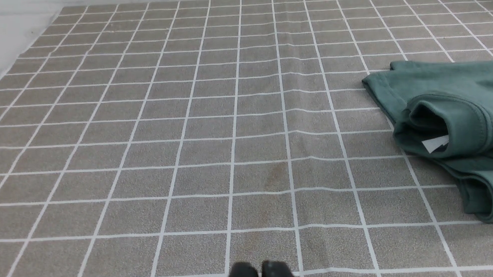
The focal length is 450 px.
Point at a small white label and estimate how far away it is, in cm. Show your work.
Position in the image: (438, 142)
Endpoints: (425, 147), (448, 141)
Apparent size = √((448 - 425)² + (147 - 141)²) = 24 px
Real size ≈ 1.6 cm
Distance = focal length × real size / apparent size = 450 × 1.6 / 24 = 30.0 cm
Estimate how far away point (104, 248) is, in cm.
31.3
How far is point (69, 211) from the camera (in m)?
0.344
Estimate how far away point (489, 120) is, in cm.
30.3
